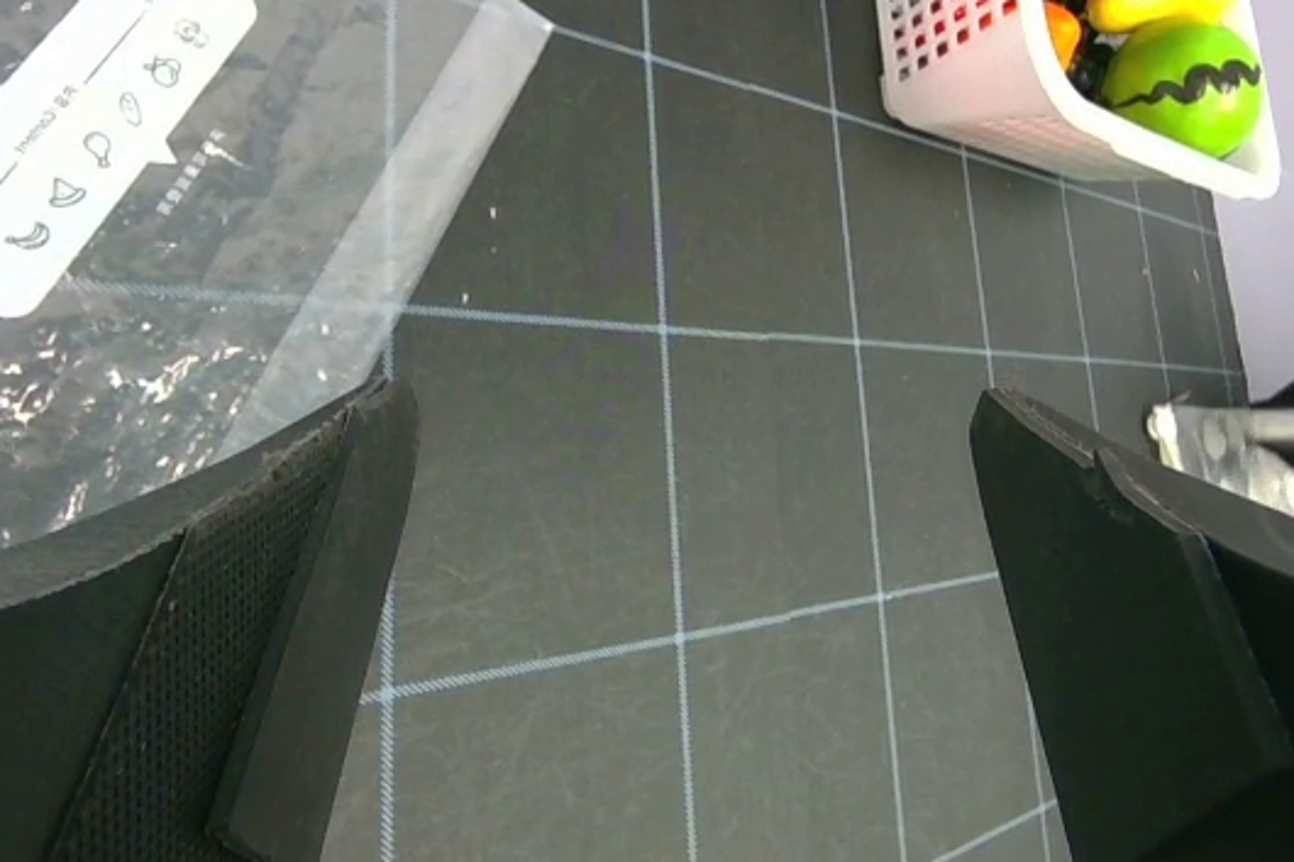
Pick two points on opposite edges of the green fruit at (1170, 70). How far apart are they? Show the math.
Actual size ~ 7.8 cm
Opposite edges: (1120, 49), (1261, 110)
Apparent size = sqrt((1261 - 1120)**2 + (110 - 49)**2) = 154 px
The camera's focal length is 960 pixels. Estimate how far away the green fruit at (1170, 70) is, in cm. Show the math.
Depth = focal length * actual size / apparent size = 960 * 7.8 / 154 = 48.6 cm
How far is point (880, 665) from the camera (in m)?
0.392
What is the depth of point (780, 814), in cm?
34.2
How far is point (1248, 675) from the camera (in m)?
0.075
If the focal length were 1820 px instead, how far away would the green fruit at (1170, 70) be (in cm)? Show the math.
Depth = focal length * actual size / apparent size = 1820 * 7.8 / 154 = 92.2 cm
